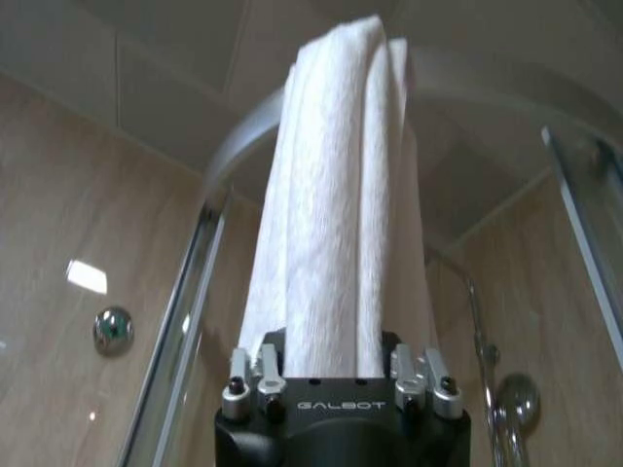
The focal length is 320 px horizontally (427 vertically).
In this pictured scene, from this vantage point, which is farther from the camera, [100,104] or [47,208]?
[100,104]

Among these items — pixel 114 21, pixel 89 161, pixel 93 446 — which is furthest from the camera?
pixel 89 161

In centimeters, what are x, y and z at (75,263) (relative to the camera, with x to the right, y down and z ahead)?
(-61.0, 5.1, 79.6)

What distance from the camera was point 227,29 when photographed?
0.754 meters

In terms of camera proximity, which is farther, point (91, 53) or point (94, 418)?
point (91, 53)

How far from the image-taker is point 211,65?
811 mm

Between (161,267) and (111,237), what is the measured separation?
139 millimetres

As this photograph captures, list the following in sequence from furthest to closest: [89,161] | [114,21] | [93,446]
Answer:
[89,161] → [114,21] → [93,446]

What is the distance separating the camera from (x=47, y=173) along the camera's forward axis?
0.840 metres

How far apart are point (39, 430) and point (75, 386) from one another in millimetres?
81

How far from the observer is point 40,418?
26.65 inches

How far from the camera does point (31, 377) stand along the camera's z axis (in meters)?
0.695

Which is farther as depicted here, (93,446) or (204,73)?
(204,73)

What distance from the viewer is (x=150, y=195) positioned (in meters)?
0.941

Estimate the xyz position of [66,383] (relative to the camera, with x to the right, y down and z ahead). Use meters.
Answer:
(-0.569, 0.253, 0.715)

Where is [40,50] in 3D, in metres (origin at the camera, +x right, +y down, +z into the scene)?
(-0.731, -0.371, 0.836)

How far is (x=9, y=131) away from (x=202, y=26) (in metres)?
0.576

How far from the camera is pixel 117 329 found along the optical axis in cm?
77.6

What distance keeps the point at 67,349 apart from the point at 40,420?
4.59 inches

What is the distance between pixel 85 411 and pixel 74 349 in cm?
11.2

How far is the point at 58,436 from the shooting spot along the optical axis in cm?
67.9

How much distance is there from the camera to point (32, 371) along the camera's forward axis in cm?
69.9

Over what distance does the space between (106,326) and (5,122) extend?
51.6 cm
